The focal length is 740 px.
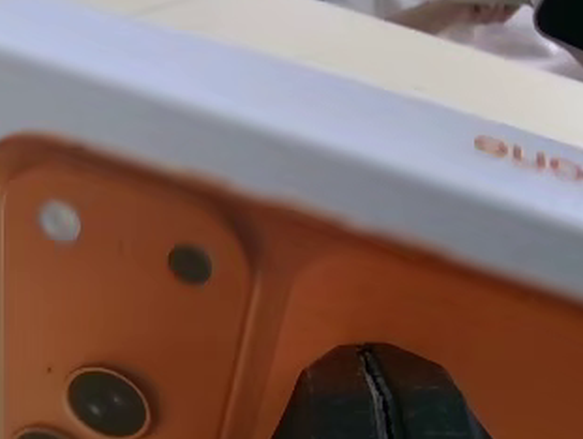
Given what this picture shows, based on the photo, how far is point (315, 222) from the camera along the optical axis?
98 mm

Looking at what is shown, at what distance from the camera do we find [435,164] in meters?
0.097

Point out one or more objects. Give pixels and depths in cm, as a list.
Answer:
- lid (291, 297): 10.2 cm

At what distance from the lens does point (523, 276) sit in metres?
0.094

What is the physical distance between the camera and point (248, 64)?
0.117m

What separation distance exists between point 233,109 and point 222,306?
0.027 m

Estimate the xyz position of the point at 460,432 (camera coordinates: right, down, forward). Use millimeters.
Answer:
(16, 21, 69)

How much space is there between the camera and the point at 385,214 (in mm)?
96

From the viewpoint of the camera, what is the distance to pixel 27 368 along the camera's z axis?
0.118 metres

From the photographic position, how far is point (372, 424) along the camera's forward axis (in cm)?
7.0

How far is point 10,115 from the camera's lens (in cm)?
10.2

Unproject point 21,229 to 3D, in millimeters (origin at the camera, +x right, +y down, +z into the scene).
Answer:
(-39, 2, 108)

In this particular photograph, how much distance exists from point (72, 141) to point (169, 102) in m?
0.015

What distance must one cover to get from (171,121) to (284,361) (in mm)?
37
